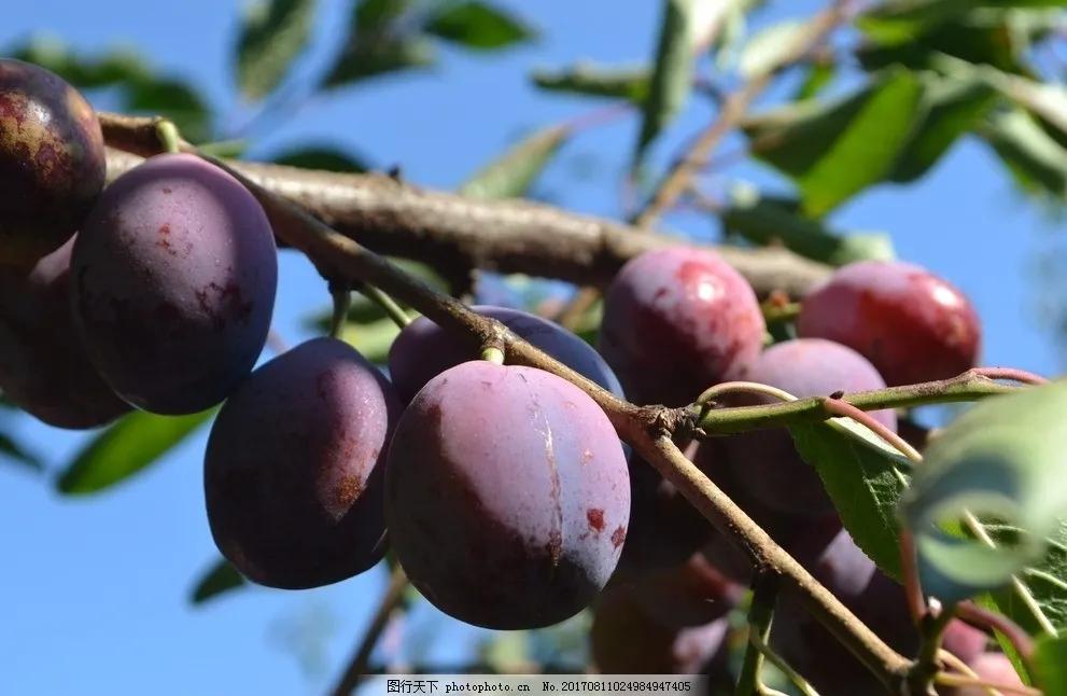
Depth to the plum at (506, 495), please. Round it.
Answer:
Somewhere near 26 centimeters.
I want to know how far the point at (1038, 451) is from the camera. Round it.
Answer:
Approximately 22 centimeters.
Please report the distance between the lens and the point at (766, 560). Round it.
Answer:
That's 26 centimeters.
Estimate the camera's range to the point at (294, 462). Round it.
Answer:
Roughly 29 centimeters from the viewpoint.
Can you tell how far the point at (240, 337) is from the camera? Round it.
Answer:
Depth: 30 centimeters.
Find the real distance, not the image one, between the point at (1038, 451) and the plum at (506, 495). Round it.
Answer:
Estimated: 8 centimeters.
Measure the straight-line distance from the point at (766, 560) to the point at (240, 337). Round it.
Answer:
About 10 centimeters, straight-line.
